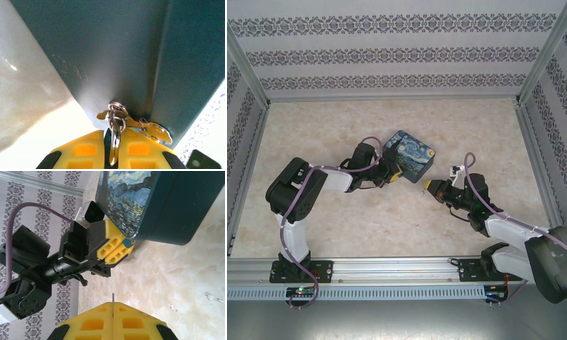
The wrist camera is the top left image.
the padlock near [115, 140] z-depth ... 68 mm
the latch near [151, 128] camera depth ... 82 mm
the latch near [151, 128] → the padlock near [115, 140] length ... 26 mm
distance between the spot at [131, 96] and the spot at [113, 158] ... 30 mm
